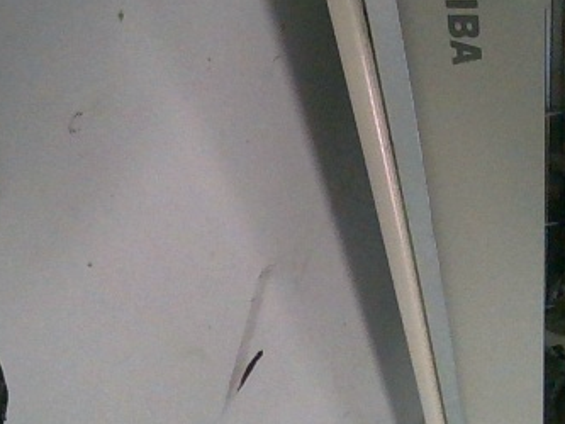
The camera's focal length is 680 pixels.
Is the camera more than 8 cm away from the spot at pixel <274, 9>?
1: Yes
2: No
1: Yes
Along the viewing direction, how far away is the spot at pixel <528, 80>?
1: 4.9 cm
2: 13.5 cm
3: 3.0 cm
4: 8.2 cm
2: 13.5 cm
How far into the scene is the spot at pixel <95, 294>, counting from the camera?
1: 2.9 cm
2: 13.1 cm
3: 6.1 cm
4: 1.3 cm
2: 13.1 cm
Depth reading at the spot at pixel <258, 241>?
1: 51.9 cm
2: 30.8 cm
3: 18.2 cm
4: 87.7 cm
3: 18.2 cm
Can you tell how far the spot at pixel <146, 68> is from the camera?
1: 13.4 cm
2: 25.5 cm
1: 13.4 cm
